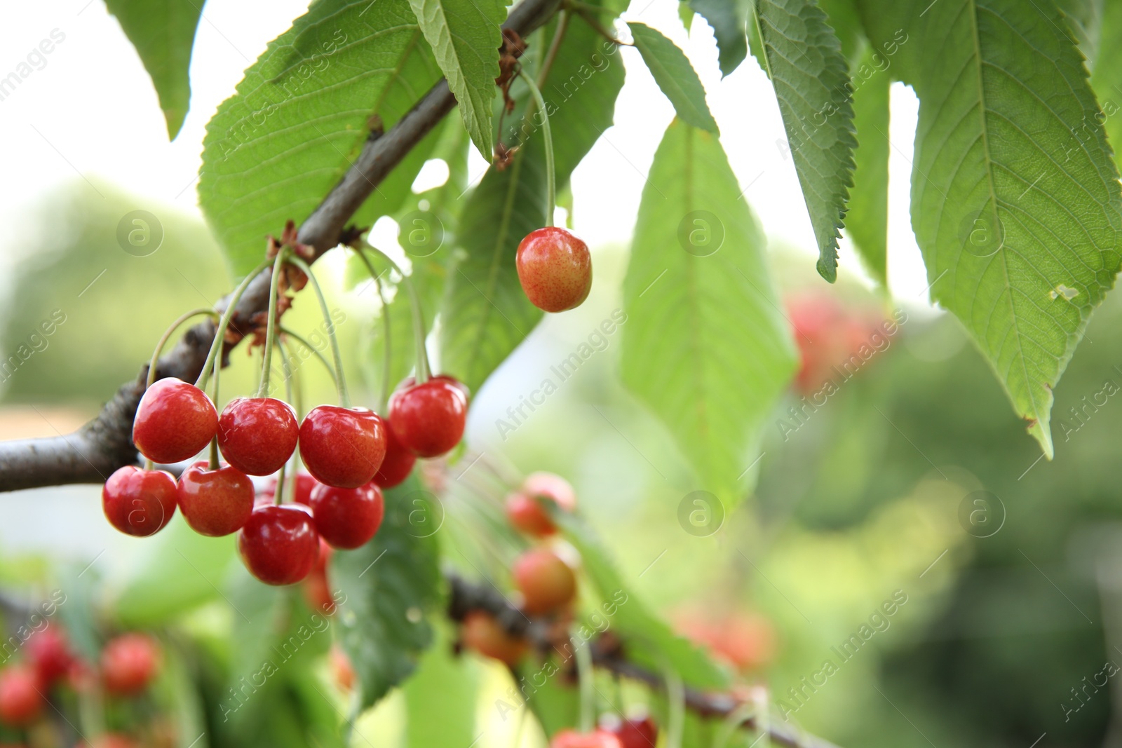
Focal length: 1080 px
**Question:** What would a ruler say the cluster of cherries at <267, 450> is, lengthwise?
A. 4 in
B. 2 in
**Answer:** A

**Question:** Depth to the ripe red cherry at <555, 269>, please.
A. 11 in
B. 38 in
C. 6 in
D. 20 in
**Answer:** A

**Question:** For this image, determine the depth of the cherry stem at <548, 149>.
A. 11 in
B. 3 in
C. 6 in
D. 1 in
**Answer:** A

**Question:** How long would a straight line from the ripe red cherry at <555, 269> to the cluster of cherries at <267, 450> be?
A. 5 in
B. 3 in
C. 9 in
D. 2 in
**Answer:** B

